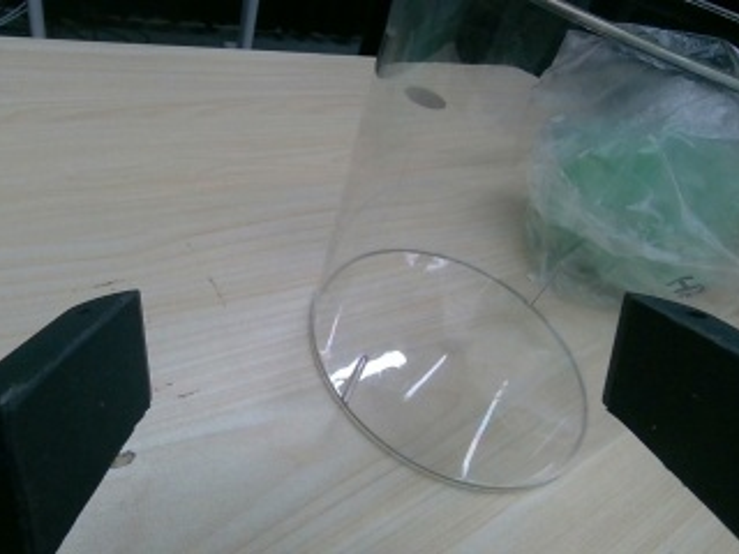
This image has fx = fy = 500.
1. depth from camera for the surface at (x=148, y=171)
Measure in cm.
27 centimetres.
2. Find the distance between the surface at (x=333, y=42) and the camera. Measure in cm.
263 centimetres, roughly.
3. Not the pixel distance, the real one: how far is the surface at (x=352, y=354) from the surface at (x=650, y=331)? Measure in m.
Around 0.15 metres.
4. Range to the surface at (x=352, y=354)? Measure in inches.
Approximately 9 inches.
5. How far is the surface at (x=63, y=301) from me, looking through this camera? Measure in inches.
Roughly 8 inches from the viewpoint.
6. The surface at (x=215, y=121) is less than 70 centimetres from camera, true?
yes
